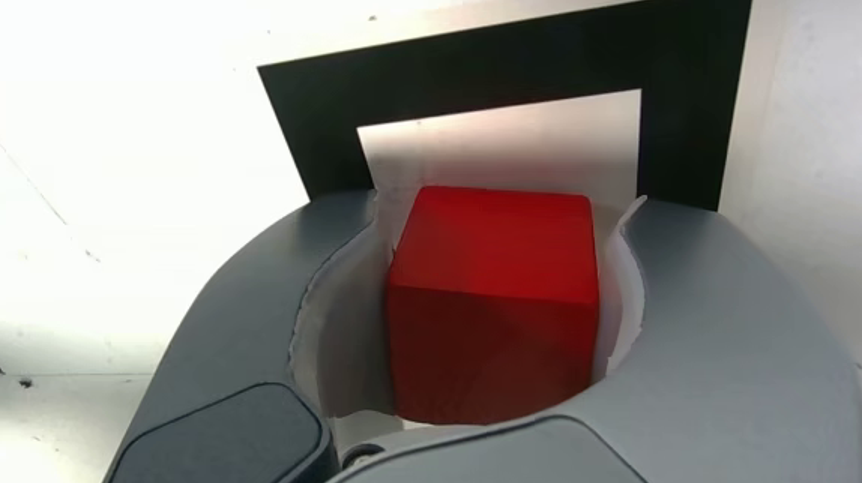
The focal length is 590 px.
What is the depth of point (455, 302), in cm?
10.9
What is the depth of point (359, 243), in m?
0.102
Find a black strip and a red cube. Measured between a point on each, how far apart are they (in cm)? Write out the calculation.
Black strip: pixel (672, 47), depth: about 11.3 cm
Red cube: pixel (491, 278), depth: about 11.0 cm
Gap in the image plane: about 5.7 cm
Depth gap = 11.3 - 11.0 = 0.3 cm
Total distance = sqrt(gap in the image plane^2 + depth gap^2) = sqrt(5.7^2 + 0.3^2) = 5.7 cm
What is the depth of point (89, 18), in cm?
12.7
